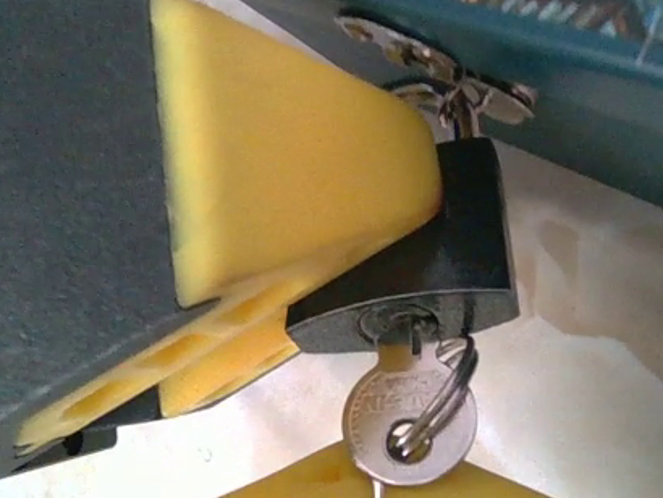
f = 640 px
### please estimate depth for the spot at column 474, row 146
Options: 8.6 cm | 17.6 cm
8.6 cm

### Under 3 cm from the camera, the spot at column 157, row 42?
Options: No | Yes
No

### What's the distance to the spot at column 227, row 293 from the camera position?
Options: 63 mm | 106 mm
63 mm

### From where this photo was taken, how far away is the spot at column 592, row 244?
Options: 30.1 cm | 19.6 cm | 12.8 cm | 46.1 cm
12.8 cm

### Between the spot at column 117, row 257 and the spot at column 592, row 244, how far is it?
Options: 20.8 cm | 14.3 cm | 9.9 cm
9.9 cm

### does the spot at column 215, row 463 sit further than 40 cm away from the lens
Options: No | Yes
No

